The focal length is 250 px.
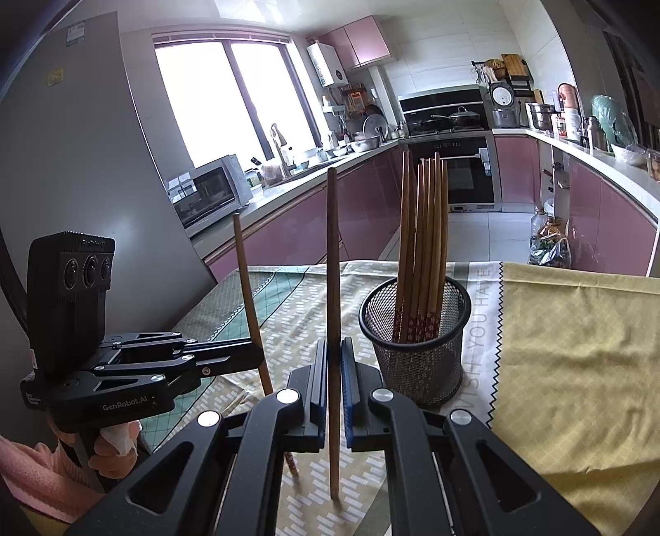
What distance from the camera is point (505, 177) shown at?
1720 mm

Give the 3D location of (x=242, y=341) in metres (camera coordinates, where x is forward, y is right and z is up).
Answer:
(0.155, -0.056, -0.036)

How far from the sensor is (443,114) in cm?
189.6

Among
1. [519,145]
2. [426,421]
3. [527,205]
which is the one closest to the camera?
[426,421]

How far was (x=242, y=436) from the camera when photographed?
0.06m

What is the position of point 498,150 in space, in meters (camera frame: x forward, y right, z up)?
(1.599, 1.465, 1.170)

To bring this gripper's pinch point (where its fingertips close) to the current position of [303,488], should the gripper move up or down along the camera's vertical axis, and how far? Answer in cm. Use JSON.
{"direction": "down", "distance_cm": 14.3}

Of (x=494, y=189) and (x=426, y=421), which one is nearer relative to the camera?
(x=426, y=421)

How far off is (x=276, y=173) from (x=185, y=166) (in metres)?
0.62

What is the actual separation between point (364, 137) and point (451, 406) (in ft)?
7.71

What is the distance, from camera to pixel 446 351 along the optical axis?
163 millimetres

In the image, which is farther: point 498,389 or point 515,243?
point 515,243

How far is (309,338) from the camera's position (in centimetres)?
34.0

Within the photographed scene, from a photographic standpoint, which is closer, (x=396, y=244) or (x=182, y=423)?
(x=182, y=423)

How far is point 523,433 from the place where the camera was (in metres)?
0.14

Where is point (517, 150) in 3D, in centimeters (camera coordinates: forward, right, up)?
(149.1, 161.6, 116.0)

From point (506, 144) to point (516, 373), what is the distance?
2.28m

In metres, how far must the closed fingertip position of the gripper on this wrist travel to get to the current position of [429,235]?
0.13

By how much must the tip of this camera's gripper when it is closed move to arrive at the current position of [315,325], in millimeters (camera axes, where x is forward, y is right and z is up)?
(228, -22, -21)

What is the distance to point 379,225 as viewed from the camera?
5.809ft

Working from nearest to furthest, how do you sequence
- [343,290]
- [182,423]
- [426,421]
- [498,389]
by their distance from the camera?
[426,421] < [498,389] < [182,423] < [343,290]

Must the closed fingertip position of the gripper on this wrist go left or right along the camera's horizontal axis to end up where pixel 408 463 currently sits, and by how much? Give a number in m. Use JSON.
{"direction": "right", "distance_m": 0.018}

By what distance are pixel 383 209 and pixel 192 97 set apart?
1.63 m

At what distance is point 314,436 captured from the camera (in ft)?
0.21

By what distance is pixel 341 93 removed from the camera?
2.14m

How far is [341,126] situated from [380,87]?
759 millimetres

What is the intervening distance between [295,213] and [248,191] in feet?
0.85
